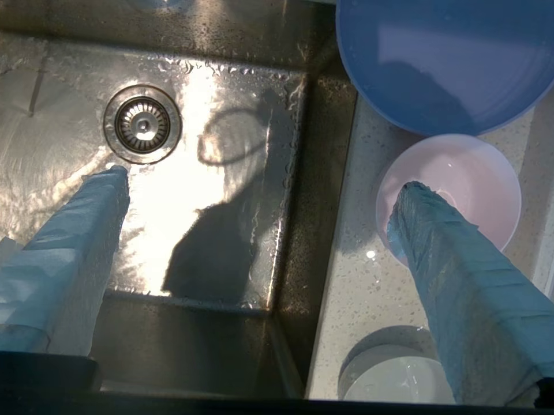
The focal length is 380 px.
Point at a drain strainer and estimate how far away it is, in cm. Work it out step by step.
Position in the image: (142, 123)
Edge pixels: (133, 86), (150, 162)
Apparent size = √((150 − 133)² + (162 − 86)²) = 78 px
True size ≈ 11.5 cm
Depth = focal length × true size / apparent size = 380 × 11.5 / 78 = 56.0 cm
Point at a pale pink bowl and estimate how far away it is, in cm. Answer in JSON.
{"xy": [452, 162], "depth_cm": 33.3}
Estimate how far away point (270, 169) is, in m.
0.563
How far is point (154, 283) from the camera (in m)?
0.584
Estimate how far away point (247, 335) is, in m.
0.521
